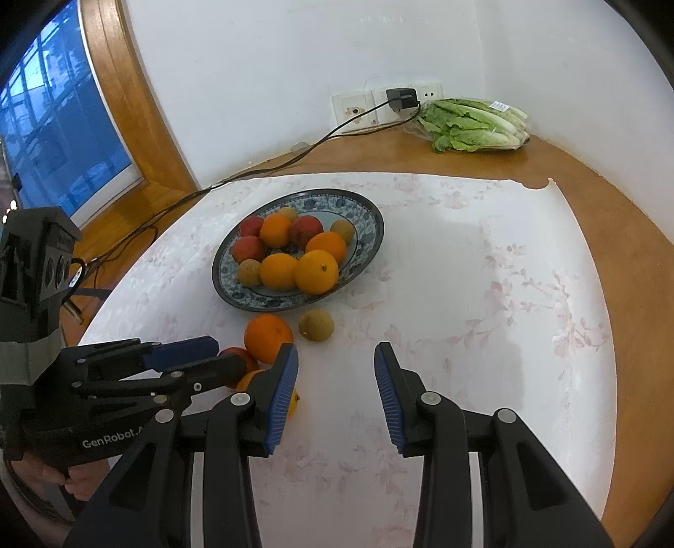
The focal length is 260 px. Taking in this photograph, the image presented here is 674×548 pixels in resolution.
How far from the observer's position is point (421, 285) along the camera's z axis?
20.1 cm

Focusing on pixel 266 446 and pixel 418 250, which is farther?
pixel 418 250

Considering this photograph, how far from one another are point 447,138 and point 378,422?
0.44 metres

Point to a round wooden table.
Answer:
[611,202]

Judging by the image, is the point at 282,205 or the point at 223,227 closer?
the point at 282,205

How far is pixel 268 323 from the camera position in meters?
0.17

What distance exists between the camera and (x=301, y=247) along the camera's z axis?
0.795 ft

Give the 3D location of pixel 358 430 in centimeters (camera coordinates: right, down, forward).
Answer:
(1.5, 9.0, 14.2)

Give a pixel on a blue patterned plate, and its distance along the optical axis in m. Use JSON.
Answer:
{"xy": [371, 228], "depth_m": 0.241}

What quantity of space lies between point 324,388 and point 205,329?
13.0cm

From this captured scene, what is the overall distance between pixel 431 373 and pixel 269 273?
0.14 m

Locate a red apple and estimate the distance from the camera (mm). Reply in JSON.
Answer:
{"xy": [247, 358], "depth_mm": 163}

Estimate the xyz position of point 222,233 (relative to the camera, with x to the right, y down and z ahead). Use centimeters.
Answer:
(-15.1, -6.8, 32.4)

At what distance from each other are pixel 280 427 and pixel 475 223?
0.818 feet

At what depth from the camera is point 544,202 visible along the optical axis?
22.7cm

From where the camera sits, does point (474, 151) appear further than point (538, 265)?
Yes

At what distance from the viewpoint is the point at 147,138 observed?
36.0 centimetres

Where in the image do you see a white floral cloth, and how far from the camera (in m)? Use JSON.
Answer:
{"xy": [485, 295], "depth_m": 0.178}

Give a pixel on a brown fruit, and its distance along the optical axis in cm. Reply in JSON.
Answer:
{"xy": [316, 325], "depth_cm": 17.8}

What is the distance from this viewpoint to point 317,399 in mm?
161

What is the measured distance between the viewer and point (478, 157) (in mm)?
339

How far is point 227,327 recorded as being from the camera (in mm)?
216
